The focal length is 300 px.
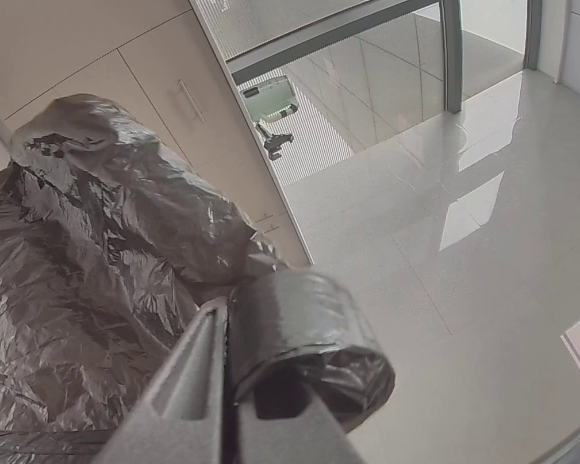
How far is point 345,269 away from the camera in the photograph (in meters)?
1.448

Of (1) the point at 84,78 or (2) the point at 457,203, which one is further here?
(2) the point at 457,203

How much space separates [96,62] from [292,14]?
937 mm

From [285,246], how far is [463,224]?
2.806 feet

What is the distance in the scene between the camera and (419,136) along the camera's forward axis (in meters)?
1.777

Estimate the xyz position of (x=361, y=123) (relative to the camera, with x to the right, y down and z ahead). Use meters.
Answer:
(0.445, -0.623, 1.695)

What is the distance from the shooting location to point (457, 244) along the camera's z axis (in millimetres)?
1348

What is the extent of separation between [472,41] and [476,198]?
97.9 cm

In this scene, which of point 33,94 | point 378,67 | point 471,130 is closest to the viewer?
point 33,94

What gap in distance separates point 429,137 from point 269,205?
4.009 feet

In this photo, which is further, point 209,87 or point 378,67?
point 378,67

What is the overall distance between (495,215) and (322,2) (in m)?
1.298

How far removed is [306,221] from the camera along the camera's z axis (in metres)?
1.666

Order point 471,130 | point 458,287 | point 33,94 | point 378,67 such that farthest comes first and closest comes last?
point 471,130, point 378,67, point 458,287, point 33,94

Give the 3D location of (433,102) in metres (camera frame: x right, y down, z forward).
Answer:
(0.954, -0.772, 1.741)

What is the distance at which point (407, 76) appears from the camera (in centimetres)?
154.2

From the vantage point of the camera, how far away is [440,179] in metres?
1.566

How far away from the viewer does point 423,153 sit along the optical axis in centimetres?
169.4

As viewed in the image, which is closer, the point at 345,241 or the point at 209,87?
the point at 209,87

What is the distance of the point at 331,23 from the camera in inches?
43.74

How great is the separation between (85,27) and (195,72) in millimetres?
314

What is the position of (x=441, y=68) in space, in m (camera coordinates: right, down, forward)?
(0.973, -0.922, 1.570)

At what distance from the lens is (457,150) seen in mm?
1627
